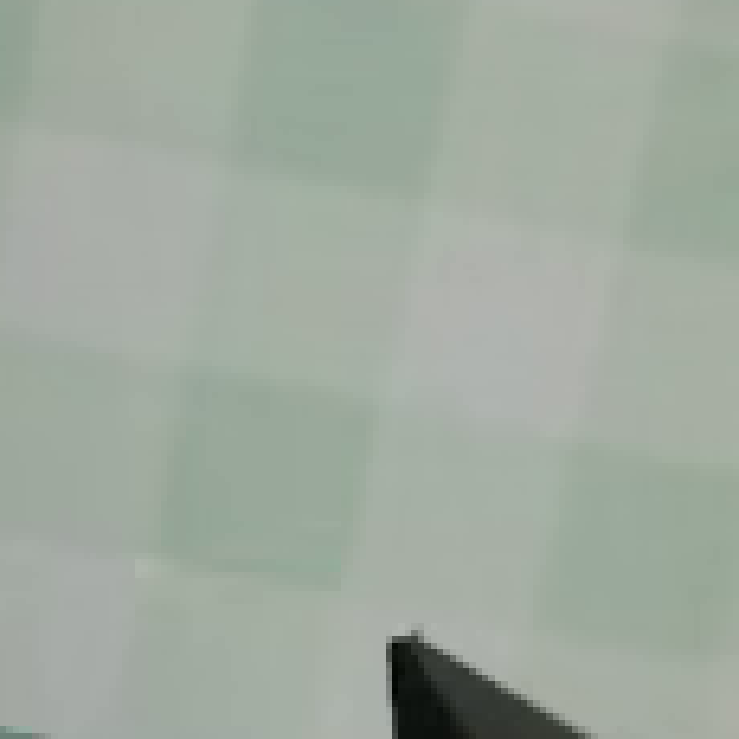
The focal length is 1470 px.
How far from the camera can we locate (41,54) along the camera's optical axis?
281mm

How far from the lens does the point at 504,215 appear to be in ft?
0.983

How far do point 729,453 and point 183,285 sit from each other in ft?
0.379

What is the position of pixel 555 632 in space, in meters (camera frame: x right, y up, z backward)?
(0.038, -0.054, -0.310)

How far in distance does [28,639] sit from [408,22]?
144 mm

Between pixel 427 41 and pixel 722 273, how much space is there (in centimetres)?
7.5

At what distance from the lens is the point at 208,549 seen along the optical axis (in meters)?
0.296

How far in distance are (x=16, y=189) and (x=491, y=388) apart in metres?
0.103

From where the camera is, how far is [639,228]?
0.998 feet

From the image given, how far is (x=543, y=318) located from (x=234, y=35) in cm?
8.3

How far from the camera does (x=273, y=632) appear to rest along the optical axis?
30.0cm

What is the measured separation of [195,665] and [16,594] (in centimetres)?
3.9

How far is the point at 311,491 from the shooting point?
0.298 m

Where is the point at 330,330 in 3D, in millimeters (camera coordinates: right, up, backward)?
(-8, 8, -296)

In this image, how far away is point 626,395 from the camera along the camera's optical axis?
1.008ft

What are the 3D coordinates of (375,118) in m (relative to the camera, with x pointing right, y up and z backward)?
(0.001, 0.049, -0.294)

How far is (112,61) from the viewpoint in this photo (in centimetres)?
28.4

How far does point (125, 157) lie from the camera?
0.286 meters
